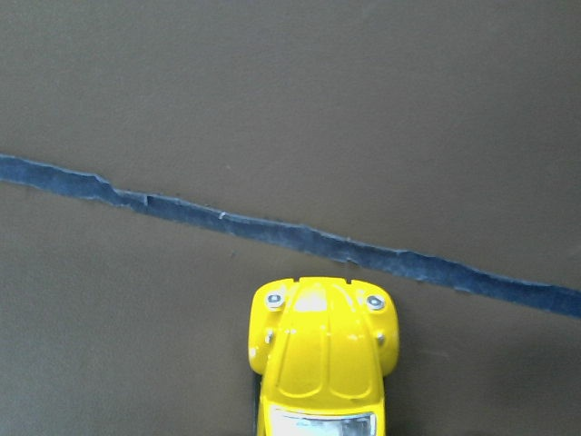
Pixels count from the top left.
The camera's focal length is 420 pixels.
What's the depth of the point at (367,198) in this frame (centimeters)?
It's about 14.5 cm away.
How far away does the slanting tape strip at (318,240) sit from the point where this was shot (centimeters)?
Roughly 14.7 cm.
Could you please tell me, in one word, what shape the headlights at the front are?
Round
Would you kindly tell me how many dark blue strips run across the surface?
Just one strip.
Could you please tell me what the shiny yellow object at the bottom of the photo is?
It is a yellow toy car.
